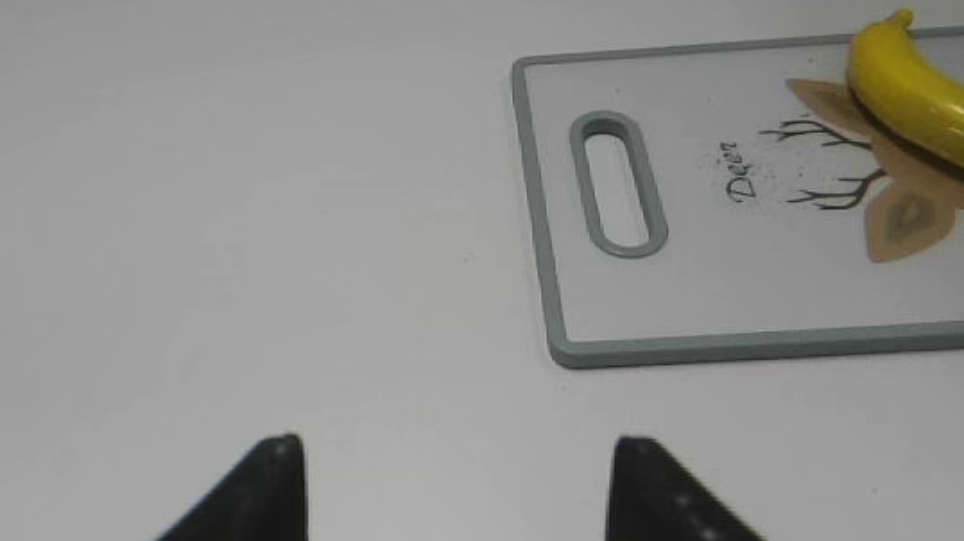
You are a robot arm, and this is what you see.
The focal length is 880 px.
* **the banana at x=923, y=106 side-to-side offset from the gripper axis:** 24.1 cm right.
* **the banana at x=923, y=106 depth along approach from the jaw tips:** 35.1 cm.
